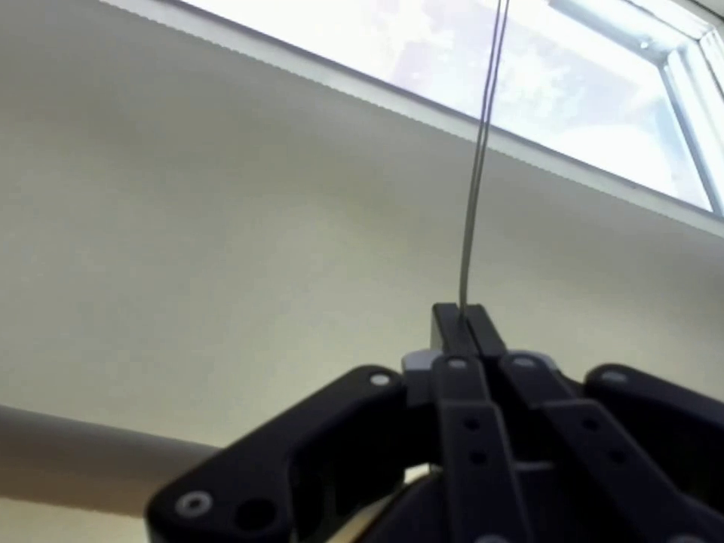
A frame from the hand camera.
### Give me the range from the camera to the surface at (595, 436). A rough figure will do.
9 cm

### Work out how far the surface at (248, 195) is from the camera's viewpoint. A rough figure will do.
24 cm

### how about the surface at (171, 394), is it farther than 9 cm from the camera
yep

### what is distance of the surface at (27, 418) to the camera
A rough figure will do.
15 cm

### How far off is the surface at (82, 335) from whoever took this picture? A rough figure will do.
18 cm

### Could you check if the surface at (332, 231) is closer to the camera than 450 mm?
yep

